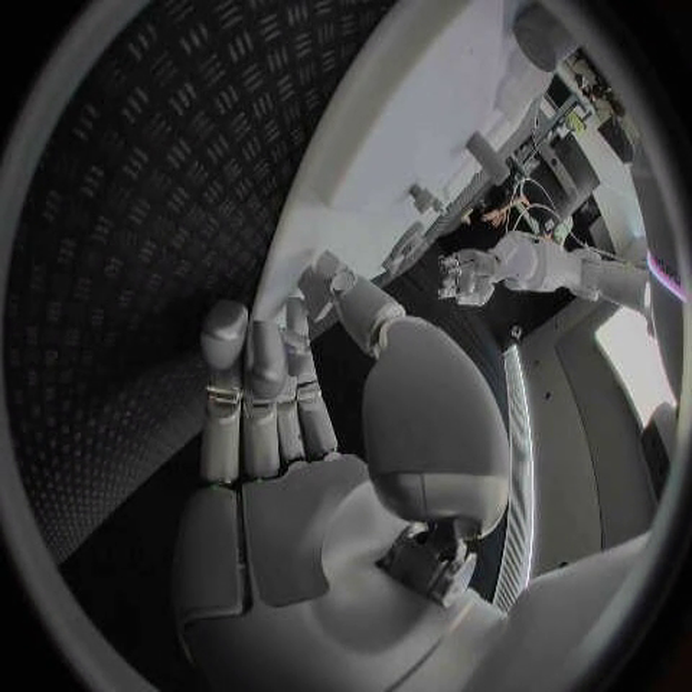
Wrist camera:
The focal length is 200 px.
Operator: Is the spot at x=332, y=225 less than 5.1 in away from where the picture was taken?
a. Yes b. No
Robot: a. Yes
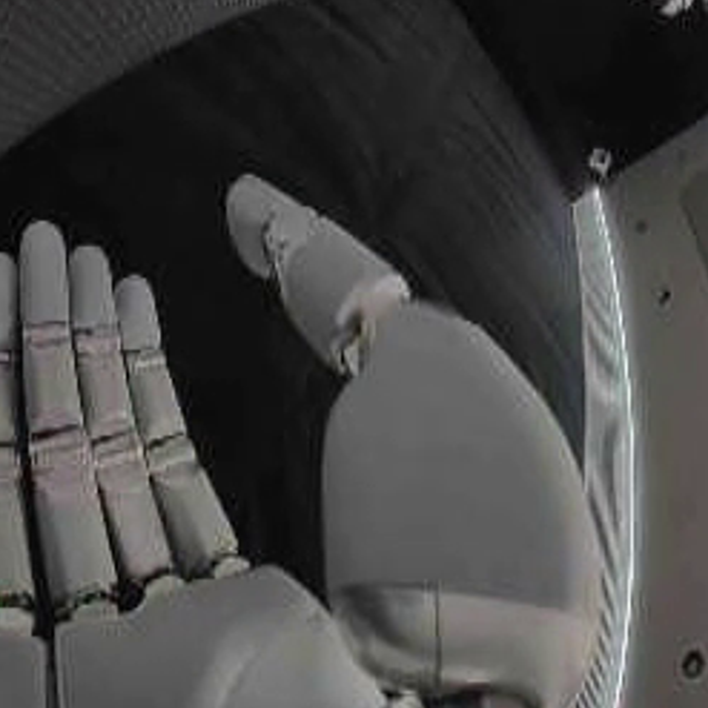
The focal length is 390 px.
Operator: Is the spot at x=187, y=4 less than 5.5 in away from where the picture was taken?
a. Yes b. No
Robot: b. No
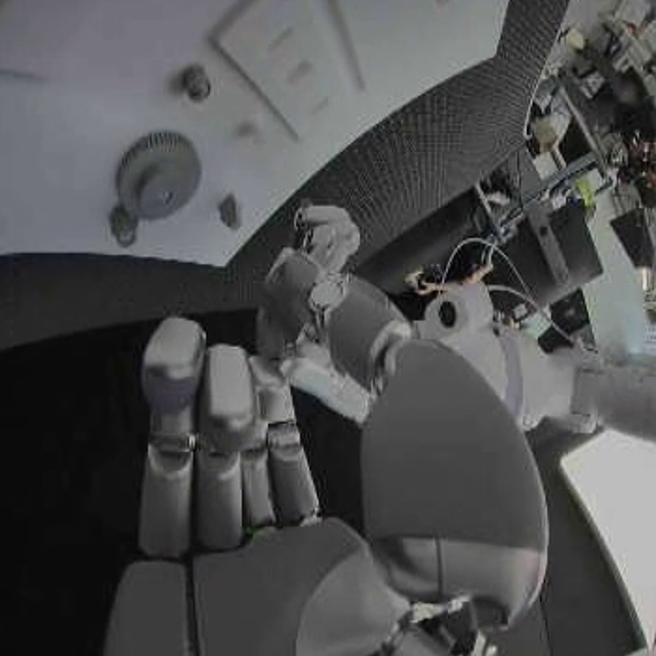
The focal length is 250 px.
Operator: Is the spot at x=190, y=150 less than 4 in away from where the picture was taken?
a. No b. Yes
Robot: a. No
